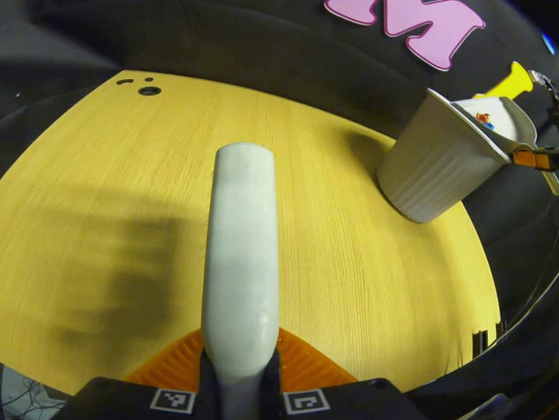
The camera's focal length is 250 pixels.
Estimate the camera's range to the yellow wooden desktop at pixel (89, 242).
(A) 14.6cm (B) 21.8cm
B
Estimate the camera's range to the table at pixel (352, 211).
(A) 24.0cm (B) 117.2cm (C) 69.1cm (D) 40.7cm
D
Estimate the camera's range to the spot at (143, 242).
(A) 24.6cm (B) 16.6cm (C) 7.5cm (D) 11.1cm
A
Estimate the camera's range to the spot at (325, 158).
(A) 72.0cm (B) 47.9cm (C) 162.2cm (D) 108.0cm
B
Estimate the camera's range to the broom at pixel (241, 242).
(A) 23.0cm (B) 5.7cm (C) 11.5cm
C
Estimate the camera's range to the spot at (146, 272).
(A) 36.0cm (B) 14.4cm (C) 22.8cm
C
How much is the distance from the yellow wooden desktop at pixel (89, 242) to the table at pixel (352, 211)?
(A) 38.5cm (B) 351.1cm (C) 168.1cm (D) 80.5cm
A
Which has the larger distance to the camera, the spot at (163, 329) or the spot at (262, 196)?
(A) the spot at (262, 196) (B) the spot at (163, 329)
B
